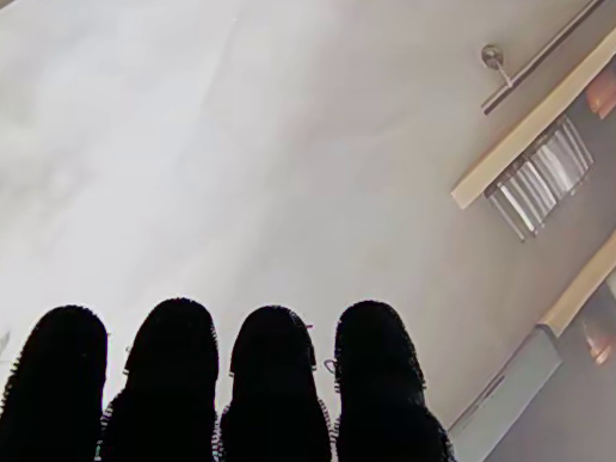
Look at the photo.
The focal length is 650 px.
### Give me the depth of the surface at (29,75). Measure in centimeters. Leave out the unit.
56.9

### The surface at (136,197) and the surface at (522,320): which is further from the camera?
surface at (522,320)

### The surface at (580,250) farther than the surface at (242,62) by? Measure in centimeters. Leave out the unit.
18.6

### How far apart are the surface at (580,250) and the surface at (522,320) in real space, point to point? Measure in centimeters. Leave out the unit.
13.2

### Which has the larger depth value, the surface at (19,215) or the surface at (322,326)?
surface at (322,326)

### What's the as-the-crow-flies distance from the surface at (19,215) to the surface at (136,197)? Measure in centimeters. Leave out the unit.
10.5

